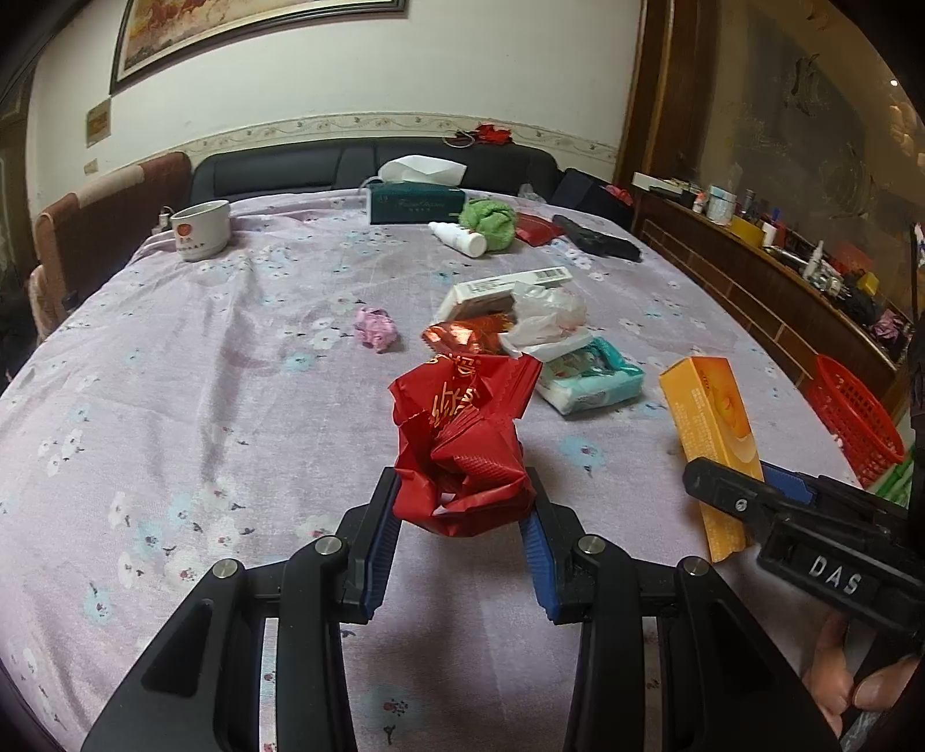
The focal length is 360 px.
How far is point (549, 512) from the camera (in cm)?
9.3
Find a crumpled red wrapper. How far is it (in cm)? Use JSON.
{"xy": [463, 440], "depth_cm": 11.0}
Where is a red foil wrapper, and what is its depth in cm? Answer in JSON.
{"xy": [467, 338], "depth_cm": 21.5}
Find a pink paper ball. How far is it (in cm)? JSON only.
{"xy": [376, 328], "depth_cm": 23.1}
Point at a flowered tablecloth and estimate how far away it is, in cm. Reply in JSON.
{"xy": [202, 376], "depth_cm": 19.2}
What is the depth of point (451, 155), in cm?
130.6
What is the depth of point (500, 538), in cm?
14.6
